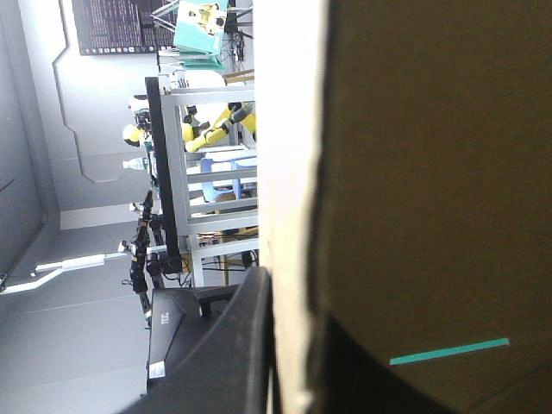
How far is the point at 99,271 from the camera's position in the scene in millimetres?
4498

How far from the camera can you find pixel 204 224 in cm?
198.3

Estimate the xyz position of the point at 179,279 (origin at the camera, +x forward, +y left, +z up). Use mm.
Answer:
(2108, 457, -464)

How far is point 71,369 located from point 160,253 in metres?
1.83

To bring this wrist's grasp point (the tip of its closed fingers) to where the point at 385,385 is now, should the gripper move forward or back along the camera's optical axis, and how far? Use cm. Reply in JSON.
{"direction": "back", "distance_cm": 5.6}

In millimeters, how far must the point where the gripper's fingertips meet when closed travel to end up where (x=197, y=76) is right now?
3515

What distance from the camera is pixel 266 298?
9.8cm

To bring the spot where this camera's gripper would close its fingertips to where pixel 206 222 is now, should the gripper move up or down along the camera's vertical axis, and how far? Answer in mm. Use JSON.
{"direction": "down", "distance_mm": 141}

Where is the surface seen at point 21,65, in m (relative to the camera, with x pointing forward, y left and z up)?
(4.894, 2.844, 1.364)

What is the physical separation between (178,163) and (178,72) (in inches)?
70.90

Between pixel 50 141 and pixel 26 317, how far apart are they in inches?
94.98

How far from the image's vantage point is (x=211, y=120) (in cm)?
351.9

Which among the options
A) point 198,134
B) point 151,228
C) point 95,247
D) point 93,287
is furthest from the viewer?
point 95,247

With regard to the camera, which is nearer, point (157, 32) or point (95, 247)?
point (157, 32)

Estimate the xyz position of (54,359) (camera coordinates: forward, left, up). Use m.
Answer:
(3.319, 1.676, -1.336)

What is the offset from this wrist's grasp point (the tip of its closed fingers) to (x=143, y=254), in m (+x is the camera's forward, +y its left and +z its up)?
(1.869, 0.601, -0.285)

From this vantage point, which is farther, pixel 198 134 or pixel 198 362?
pixel 198 134

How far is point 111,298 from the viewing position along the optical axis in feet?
13.27

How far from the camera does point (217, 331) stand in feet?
0.27

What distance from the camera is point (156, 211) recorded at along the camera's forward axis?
250.2 cm

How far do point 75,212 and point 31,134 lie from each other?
1.19m

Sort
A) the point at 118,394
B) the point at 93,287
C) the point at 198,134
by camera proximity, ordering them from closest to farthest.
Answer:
the point at 118,394, the point at 198,134, the point at 93,287

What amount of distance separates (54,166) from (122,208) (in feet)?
3.23

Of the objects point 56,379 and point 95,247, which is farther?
point 95,247

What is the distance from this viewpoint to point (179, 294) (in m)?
1.68

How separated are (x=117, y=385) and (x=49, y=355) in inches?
27.74

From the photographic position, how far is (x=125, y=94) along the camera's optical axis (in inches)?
205.88
